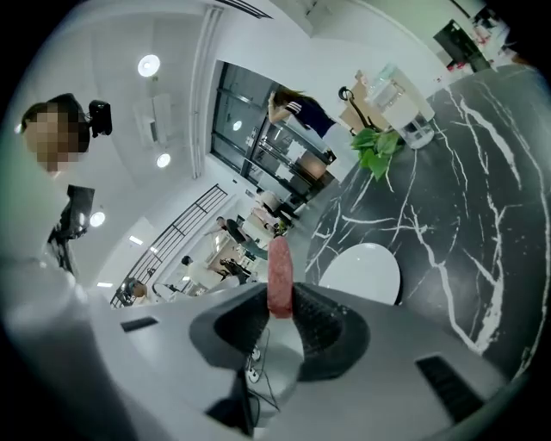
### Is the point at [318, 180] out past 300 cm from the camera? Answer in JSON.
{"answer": true}

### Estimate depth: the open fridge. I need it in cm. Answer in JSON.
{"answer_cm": null}

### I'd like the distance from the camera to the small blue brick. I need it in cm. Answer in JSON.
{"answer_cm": null}

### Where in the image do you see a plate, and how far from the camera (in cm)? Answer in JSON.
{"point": [365, 271], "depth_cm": 17}

